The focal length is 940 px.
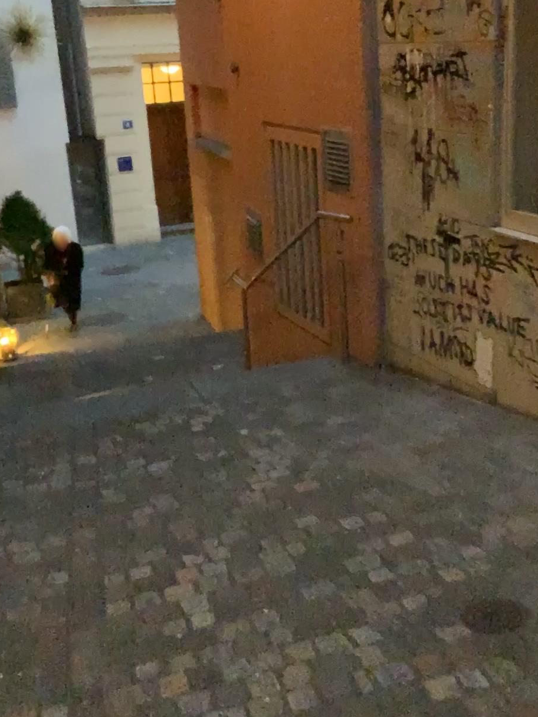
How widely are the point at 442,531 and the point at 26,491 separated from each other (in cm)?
172

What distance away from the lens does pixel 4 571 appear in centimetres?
323

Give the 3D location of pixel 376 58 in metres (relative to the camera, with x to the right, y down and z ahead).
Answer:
(0.55, -1.55, 4.74)

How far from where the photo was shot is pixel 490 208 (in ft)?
13.7

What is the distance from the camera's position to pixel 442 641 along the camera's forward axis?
251cm

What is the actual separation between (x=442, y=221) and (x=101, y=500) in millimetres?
2040

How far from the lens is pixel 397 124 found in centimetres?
468

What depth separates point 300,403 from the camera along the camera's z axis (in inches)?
187

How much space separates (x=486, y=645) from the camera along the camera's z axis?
246 cm

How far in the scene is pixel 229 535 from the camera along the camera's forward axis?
3.32 meters

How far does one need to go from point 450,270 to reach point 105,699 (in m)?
2.72

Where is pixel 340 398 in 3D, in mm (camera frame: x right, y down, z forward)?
(361, 200, 4780)

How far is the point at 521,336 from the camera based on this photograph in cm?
410

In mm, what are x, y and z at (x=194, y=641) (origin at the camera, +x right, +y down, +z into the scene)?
(-200, 766, 2667)

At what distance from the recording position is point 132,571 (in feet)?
10.3
